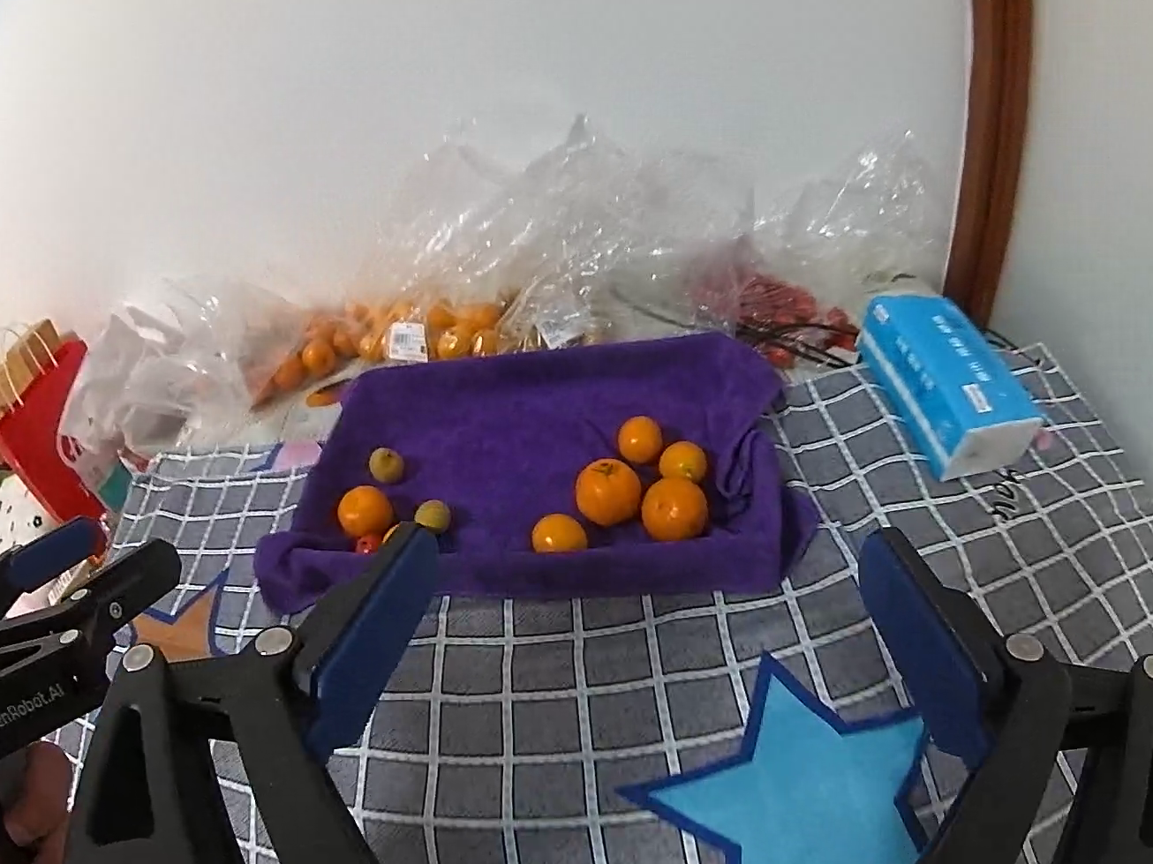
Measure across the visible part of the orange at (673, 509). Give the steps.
Physical span ≈ 4.0 cm
Edges: (642, 509), (707, 509)
Span in the image = 707 - 642 = 65 px
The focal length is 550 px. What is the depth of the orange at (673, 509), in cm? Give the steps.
Depth = focal length · physical span / span in the image = 550 · 4.0 / 65 = 33.8 cm
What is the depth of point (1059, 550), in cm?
28.0
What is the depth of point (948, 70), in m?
0.472
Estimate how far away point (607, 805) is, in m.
0.203
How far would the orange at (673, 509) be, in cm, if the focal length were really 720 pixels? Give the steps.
Depth = focal length · physical span / span in the image = 720 · 4.0 / 65 = 44.3 cm
